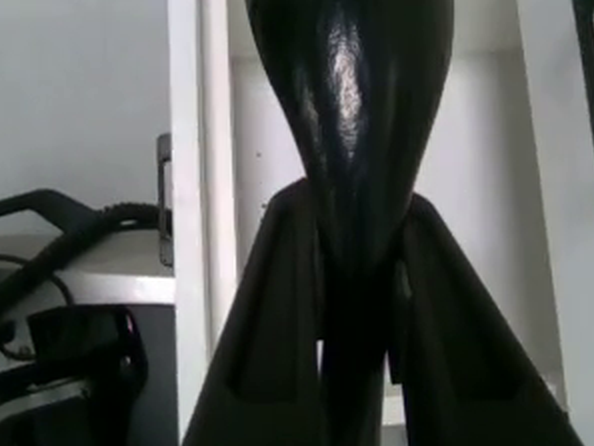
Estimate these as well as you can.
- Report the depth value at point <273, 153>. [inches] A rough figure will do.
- It's 23 in away.
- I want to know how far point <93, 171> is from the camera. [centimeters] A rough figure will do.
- The camera is 99 cm from point <93, 171>.
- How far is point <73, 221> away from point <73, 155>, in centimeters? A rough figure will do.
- That's roughly 31 cm.
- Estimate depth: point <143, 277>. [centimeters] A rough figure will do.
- It's roughly 70 cm from the lens.
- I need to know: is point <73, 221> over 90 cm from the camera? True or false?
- False
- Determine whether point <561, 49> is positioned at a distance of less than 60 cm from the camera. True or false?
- True
